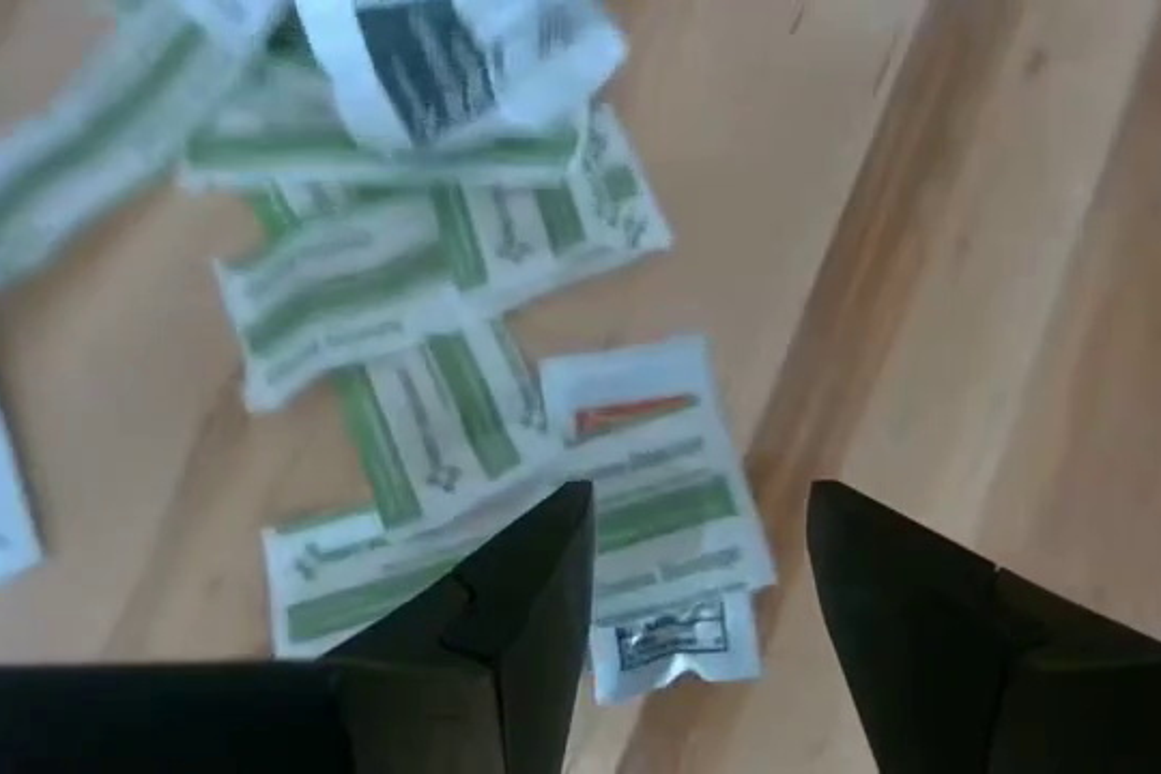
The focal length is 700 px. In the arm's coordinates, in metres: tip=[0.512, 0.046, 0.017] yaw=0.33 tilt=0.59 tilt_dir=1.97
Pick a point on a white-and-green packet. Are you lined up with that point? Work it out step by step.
White-and-green packet: pixel (650, 499)
Where the gripper would land: (708, 511)
Gap right in the picture ≈ -0.011 m
Gap up in the picture ≈ 0.003 m
Picture right, in the arm's axes = (cos(yaw), sin(yaw)) = (cos(0.33), sin(0.33)) = (0.946, 0.324)
Picture up, in the arm's axes = (-sin(yaw), cos(yaw)) = (-0.324, 0.946)
Move = gap right · picture right + gap up · picture up = -0.011 · (0.946, 0.324) + 0.003 · (-0.324, 0.946) = (-0.011, -0.001) m
Goal = tip + move = (0.512, 0.046) + (-0.011, -0.001) = (0.501, 0.045) m
Length of the move = √((-0.011)² + (-0.001)²) = 0.011 m
Lined up (within 0.02 m)? 0.011 < 0.02, so yes
